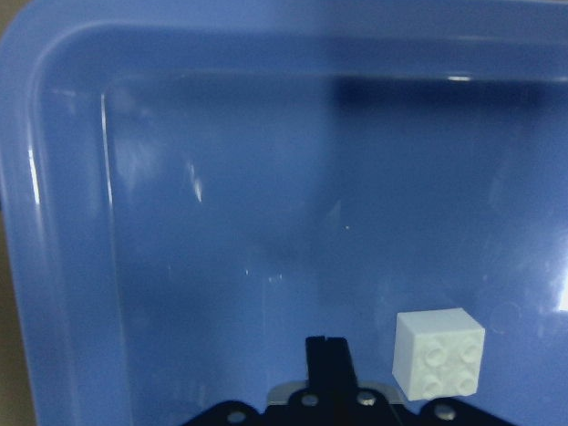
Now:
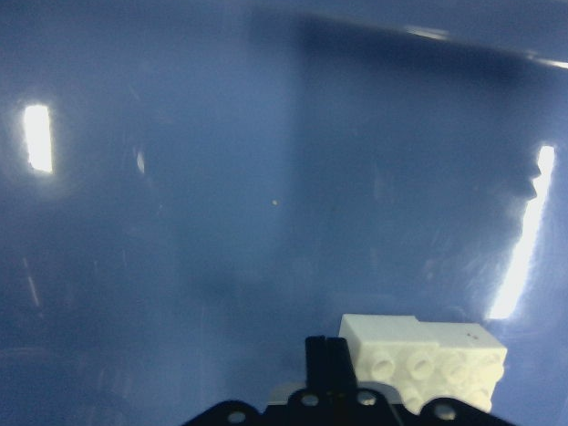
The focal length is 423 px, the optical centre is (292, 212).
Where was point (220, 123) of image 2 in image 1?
[298, 169]
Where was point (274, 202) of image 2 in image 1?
[346, 227]
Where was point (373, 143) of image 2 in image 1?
[423, 170]
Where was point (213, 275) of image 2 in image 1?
[301, 290]
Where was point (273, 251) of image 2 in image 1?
[347, 266]
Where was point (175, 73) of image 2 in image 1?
[262, 136]
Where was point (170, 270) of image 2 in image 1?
[267, 288]
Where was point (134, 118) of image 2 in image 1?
[234, 173]
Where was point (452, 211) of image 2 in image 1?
[499, 219]
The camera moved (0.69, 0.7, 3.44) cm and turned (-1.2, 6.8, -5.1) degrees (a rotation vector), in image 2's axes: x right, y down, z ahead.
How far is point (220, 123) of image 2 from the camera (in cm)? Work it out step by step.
Same point in image 1: (298, 169)
Lens distortion: small
With the camera's turn undone = (298, 169) rotated by (1.2, -6.8, 5.1) degrees = (252, 158)
Disparity in y = 158 - 123 = 35 px
Pixels from centre = 158 - 212 = -54 px
Depth = (focal length · move down - pixels from centre · move ahead) / disparity = (423 · 0.7 - (-54) · 3.44) / 35 = (296.1 - (-185.76)) / 35 = 481.86 / 35 = 13.8 cm
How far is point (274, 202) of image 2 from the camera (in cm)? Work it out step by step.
Same point in image 1: (346, 227)
Lens distortion: small
With the camera's turn undone = (346, 227) rotated by (1.2, -6.8, 5.1) degrees = (294, 221)
Disparity in x = 294 - 274 = 20 px
Pixels from centre = 294 - 292 = 2 px
Depth = (focal length · move right - pixels from centre · move ahead) / disparity = (423 · 0.69 - 2 · 3.44) / 20 = (291.87 - 6.88) / 20 = 284.99 / 20 = 14.2 cm
